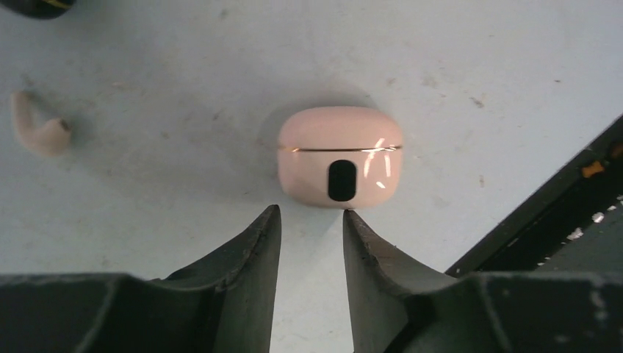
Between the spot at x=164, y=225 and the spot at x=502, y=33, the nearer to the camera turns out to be the spot at x=502, y=33.
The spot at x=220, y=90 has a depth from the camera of six inches.
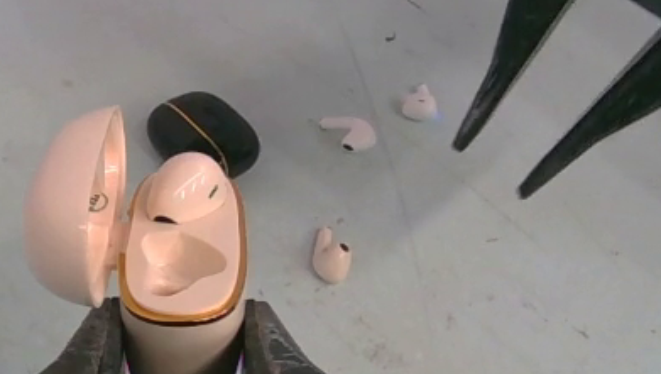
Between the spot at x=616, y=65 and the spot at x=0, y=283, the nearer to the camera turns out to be the spot at x=0, y=283.
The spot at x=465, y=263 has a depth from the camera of fourteen inches.
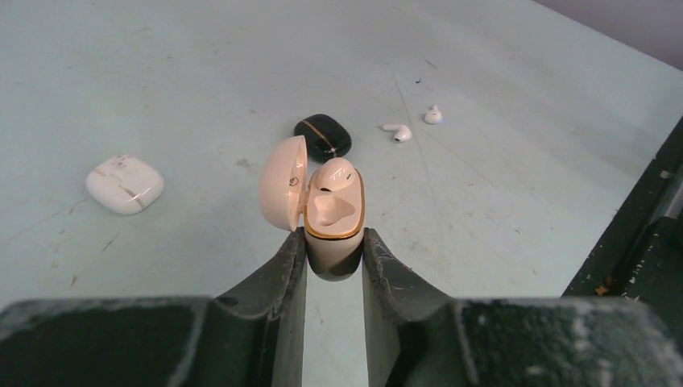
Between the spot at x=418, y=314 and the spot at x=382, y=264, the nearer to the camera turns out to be the spot at x=418, y=314.
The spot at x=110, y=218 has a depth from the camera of eleven inches.
